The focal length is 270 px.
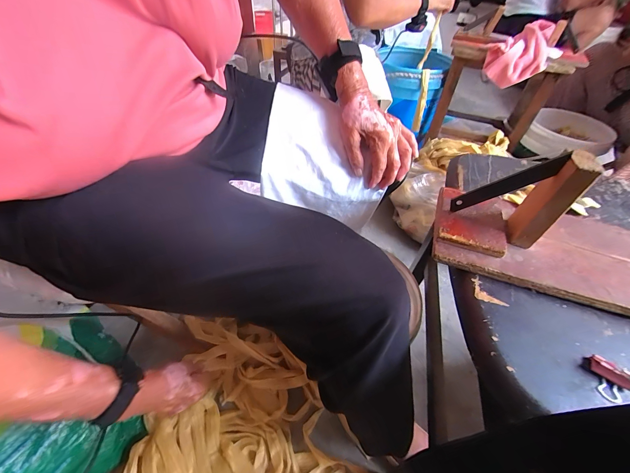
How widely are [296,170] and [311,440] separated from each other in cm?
49.9

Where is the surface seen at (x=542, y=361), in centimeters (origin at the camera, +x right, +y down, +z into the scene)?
(18.6, 10.2, 22.0)

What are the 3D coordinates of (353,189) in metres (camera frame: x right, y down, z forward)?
(0.061, -0.076, 0.431)

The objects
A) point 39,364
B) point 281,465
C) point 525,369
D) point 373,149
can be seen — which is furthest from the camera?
point 281,465

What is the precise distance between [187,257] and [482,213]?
0.31 m

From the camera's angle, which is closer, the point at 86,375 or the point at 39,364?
the point at 39,364

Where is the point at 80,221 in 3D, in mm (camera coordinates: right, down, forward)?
(-191, -12, 218)

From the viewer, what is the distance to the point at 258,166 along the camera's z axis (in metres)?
0.39

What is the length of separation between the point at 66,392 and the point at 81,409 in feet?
0.10

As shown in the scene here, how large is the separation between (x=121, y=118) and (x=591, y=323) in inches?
17.29

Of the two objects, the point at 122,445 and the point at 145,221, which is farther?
the point at 122,445

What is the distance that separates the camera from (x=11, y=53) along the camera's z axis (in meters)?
0.15

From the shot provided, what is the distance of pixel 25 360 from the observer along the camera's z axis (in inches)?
9.66

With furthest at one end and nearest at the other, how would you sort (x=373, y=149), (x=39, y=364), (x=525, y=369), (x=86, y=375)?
(x=373, y=149) → (x=86, y=375) → (x=39, y=364) → (x=525, y=369)

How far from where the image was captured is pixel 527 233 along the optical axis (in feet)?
0.87

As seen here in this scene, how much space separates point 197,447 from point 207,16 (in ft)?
2.08

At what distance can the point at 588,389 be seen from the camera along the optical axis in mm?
207

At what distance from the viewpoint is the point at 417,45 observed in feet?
3.57

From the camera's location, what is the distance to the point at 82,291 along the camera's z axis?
25.4 centimetres

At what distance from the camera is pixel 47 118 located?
6.64 inches

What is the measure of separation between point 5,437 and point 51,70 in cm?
53.0

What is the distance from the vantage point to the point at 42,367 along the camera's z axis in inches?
10.01

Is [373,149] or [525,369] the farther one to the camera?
[373,149]
